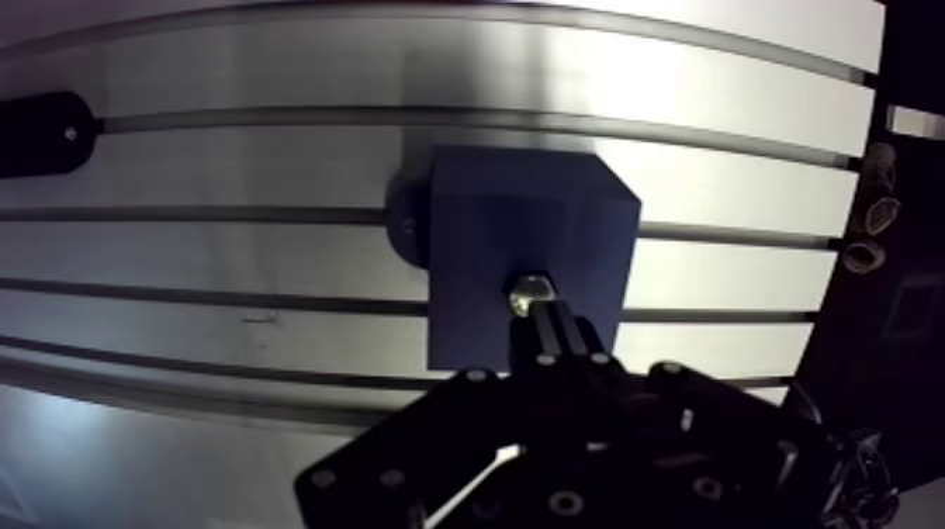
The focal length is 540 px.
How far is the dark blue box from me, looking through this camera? 7.2 inches
